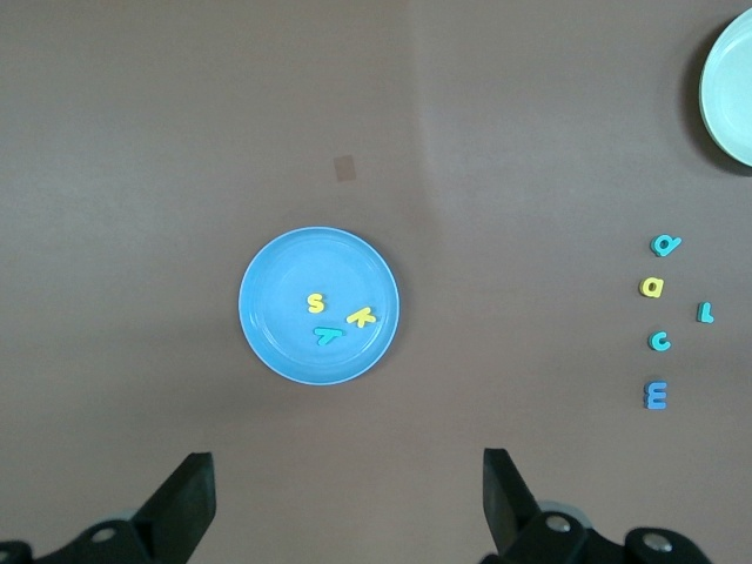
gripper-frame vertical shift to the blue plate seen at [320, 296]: up 0.5 inches
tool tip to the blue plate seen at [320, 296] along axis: 16.3 inches
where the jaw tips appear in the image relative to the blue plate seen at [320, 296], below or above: below
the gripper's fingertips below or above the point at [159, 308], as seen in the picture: below
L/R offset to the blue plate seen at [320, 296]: left 2.6 inches
